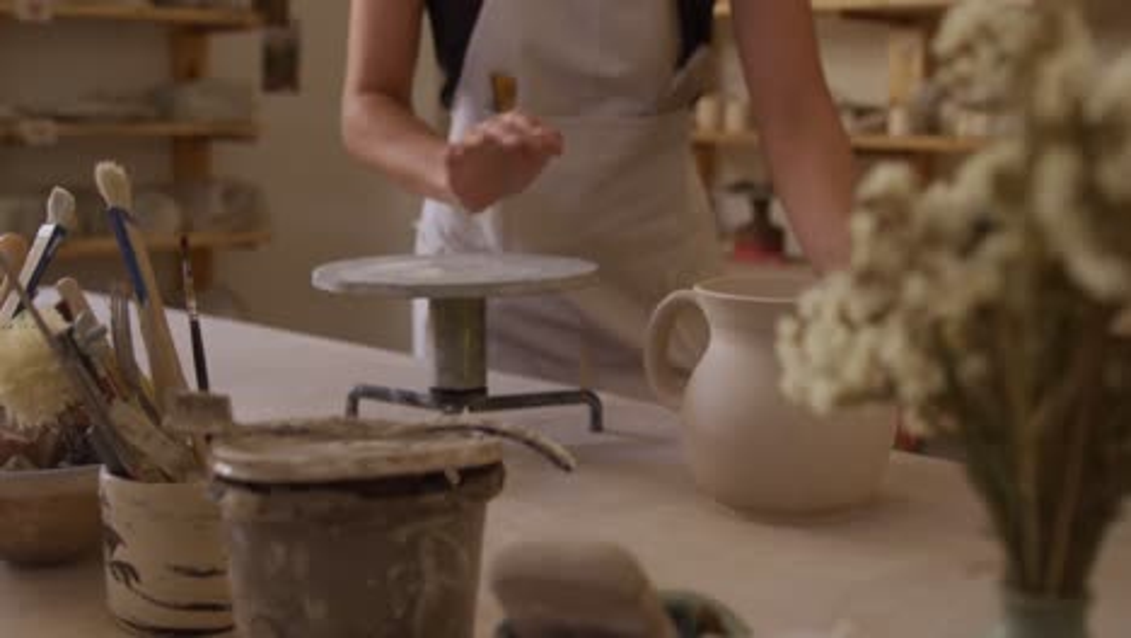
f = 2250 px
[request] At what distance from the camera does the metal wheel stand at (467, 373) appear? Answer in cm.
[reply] 185.6 centimeters.
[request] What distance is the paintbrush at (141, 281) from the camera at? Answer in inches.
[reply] 56.7 inches.
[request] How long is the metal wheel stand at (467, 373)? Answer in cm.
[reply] 19.9 centimeters.
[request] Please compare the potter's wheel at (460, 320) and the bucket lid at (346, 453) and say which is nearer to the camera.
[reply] The bucket lid.
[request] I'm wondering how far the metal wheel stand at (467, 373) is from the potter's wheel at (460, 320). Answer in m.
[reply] 0.047 meters.
